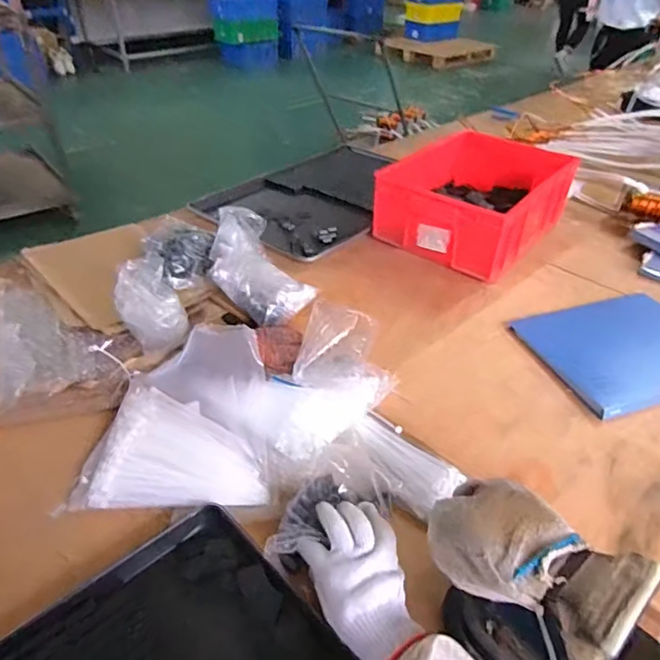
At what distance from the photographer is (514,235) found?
1019 mm

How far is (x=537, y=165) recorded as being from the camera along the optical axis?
1221 millimetres

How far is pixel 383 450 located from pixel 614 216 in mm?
984

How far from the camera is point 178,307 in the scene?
820mm

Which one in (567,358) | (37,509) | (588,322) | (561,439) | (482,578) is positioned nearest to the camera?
(482,578)

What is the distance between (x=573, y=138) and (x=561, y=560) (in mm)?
1533

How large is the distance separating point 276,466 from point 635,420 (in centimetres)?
50.9

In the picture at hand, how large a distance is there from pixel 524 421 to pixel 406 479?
0.200 metres

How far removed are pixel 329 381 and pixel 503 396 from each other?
0.855ft

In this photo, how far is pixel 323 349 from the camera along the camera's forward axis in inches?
31.21

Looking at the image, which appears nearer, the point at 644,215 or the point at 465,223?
the point at 465,223

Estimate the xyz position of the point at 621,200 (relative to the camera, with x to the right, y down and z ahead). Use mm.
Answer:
(702, -308, 1248)

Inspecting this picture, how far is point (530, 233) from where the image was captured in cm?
114.4

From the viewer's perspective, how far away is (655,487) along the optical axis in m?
0.647

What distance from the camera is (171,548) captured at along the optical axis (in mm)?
581

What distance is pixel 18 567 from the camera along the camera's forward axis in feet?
1.912

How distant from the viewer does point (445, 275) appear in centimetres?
103.9

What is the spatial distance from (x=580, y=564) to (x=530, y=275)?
718 millimetres

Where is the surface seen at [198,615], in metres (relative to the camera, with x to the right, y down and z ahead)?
(-0.134, 0.294, 0.534)

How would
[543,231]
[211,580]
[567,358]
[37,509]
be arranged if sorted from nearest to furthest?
[211,580]
[37,509]
[567,358]
[543,231]

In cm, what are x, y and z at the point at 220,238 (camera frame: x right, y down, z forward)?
(-20.6, -17.1, 100.3)

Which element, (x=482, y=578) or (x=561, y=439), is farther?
(x=561, y=439)

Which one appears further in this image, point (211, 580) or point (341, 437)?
point (341, 437)
